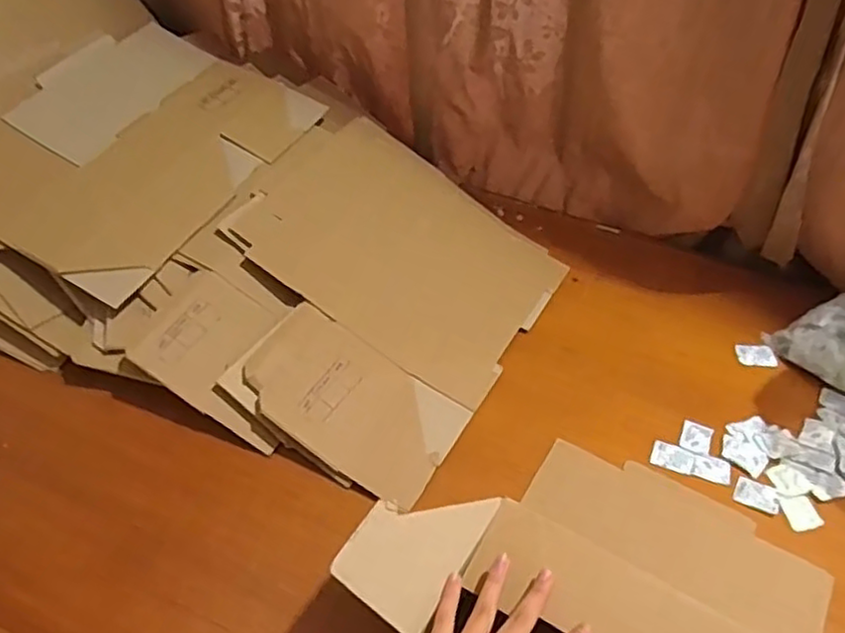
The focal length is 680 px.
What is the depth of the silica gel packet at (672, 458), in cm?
67.7
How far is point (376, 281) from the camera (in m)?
0.810
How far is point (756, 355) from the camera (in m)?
0.773
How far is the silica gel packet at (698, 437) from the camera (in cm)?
69.3
